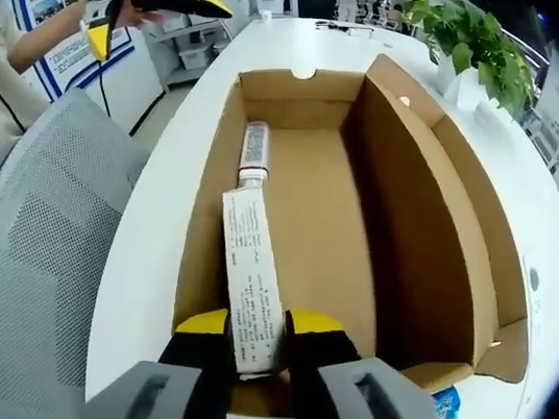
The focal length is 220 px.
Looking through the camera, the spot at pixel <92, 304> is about 17 cm away.
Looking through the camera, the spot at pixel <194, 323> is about 9 cm away.
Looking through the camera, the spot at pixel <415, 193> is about 14 cm away.
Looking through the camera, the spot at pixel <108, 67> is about 105 cm away.
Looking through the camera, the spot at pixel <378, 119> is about 20 cm away.
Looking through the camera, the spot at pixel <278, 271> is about 18 cm away.
